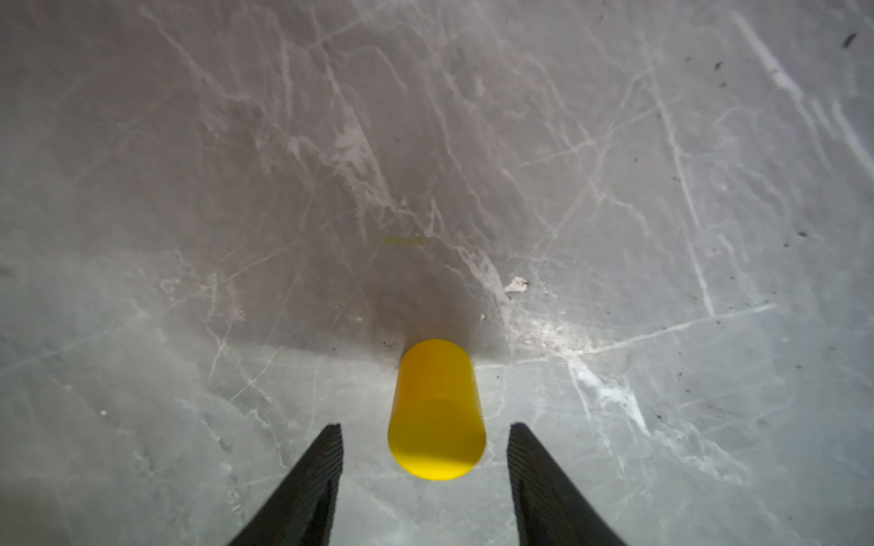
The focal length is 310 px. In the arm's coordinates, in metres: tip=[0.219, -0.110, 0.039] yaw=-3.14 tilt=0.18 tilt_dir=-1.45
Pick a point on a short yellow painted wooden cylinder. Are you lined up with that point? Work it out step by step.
Short yellow painted wooden cylinder: at (437, 401)
Where the gripper would land: (423, 444)
Gap right in the picture ≈ 0.004 m
Gap up in the picture ≈ 0.014 m
Picture right, in the arm's axes = (cos(yaw), sin(yaw)) = (cos(-3.14), sin(-3.14)) = (-1.000, -0.002)
Picture up, in the arm's axes = (-sin(yaw), cos(yaw)) = (0.002, -1.000)
Move = gap right × picture right + gap up × picture up = 0.004 × (-1.000, -0.002) + 0.014 × (0.002, -1.000) = (-0.004, -0.014) m
Goal = tip + move = (0.219, -0.110) + (-0.004, -0.014) = (0.215, -0.124) m
Length of the move = √((-0.004)² + (-0.014)²) = 0.015 m
Lined up (within 0.02 m)? 0.015 < 0.02, so yes
